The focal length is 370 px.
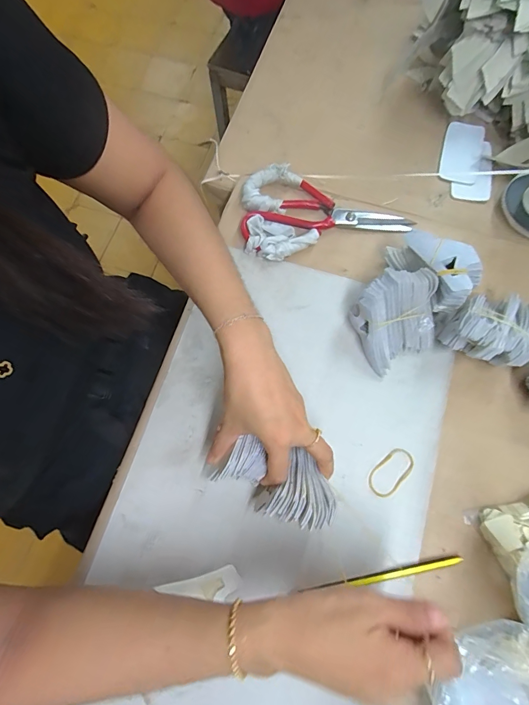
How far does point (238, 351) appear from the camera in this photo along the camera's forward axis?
316 mm

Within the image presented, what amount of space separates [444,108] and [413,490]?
54.0 centimetres

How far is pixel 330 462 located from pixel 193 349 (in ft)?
0.643

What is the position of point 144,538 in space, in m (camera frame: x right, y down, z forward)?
(-0.121, 0.186, 0.376)

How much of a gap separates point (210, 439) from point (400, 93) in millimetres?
574

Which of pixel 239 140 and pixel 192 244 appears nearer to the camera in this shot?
pixel 192 244

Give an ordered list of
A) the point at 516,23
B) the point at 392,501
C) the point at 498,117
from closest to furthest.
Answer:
1. the point at 392,501
2. the point at 516,23
3. the point at 498,117

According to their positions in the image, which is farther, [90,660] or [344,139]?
[344,139]

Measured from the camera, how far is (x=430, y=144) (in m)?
0.527

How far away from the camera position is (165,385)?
1.379 ft

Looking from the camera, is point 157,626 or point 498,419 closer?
point 157,626

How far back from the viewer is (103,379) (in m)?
0.378

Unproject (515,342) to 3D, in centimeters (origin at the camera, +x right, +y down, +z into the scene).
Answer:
(24.8, -1.1, 37.2)

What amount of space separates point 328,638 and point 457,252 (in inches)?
13.73

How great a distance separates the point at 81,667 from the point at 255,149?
23.31 inches

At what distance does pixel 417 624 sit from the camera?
0.264 meters

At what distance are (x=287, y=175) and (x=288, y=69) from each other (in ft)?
0.812

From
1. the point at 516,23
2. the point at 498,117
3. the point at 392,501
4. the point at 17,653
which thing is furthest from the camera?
the point at 498,117

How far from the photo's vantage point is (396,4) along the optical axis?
617 mm

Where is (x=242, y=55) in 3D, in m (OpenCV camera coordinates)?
(-0.050, -0.662, 0.821)

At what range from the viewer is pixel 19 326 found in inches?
8.72

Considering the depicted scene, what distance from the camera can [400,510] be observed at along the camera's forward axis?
38.1 cm

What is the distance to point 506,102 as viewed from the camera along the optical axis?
49.8 cm
